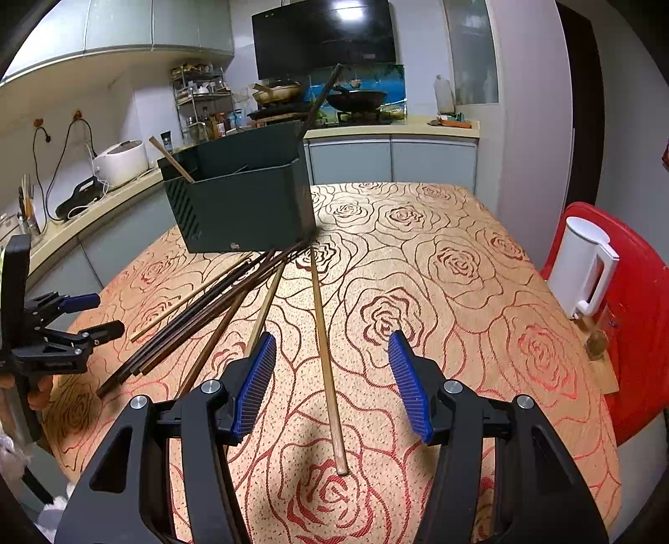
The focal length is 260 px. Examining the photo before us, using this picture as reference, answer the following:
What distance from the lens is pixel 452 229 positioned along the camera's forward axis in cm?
34.4

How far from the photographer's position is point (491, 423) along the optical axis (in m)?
0.06

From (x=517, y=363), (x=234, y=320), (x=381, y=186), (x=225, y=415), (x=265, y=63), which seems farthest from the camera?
(x=265, y=63)

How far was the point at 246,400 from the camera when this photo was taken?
0.248 feet

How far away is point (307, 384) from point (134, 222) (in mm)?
875

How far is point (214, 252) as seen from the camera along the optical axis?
1.210ft

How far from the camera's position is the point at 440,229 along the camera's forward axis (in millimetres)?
347

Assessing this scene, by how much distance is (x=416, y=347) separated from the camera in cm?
19.1

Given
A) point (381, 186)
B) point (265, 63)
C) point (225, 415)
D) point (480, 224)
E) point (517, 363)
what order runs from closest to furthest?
point (225, 415) → point (517, 363) → point (480, 224) → point (381, 186) → point (265, 63)

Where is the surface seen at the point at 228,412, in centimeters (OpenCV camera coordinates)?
(-3.3, 4.4, 6.8)

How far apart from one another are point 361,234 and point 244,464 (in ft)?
1.01

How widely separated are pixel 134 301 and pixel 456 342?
1.281 feet

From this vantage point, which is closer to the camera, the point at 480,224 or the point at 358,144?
the point at 480,224

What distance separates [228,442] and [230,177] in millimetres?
298

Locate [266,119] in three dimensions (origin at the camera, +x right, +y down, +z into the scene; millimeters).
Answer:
(-335, -788, 1113)

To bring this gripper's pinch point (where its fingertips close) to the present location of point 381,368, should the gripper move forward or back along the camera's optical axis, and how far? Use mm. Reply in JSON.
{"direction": "forward", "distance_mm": 51}

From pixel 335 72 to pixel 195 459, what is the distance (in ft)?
0.98

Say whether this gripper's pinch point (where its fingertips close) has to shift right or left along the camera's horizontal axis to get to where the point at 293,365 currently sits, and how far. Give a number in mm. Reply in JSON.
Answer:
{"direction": "left", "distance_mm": 32}

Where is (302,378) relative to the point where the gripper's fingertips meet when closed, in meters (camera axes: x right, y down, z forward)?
(-0.024, 0.041, 0.052)

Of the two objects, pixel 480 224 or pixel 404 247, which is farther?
pixel 480 224

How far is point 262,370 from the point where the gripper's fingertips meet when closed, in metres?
0.04

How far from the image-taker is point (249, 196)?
300 mm

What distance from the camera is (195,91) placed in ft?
3.50

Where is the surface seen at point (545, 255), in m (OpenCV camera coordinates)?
(0.877, -0.079, 0.793)

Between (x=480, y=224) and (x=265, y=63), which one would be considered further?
(x=265, y=63)

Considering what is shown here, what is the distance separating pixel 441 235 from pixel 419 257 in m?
0.07

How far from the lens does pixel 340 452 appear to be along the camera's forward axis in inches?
5.08
